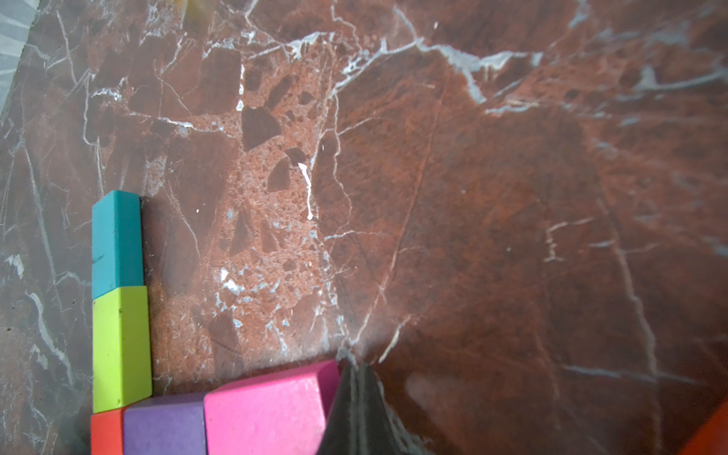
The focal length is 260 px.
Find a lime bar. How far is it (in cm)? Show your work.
Position in the image: (122, 356)
Opposite edges: (93, 349), (149, 349)
Size in pixels = 149 - 93 = 56 px
True size ≈ 3.3 cm
Depth = focal length * true size / size in pixels = 260 * 3.3 / 56 = 15.3 cm
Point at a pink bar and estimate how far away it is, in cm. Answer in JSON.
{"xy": [266, 413], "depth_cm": 9.8}
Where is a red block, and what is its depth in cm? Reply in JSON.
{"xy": [107, 422], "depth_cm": 13.6}
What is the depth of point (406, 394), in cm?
9.2
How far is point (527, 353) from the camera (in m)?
0.079
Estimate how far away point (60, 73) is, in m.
0.270
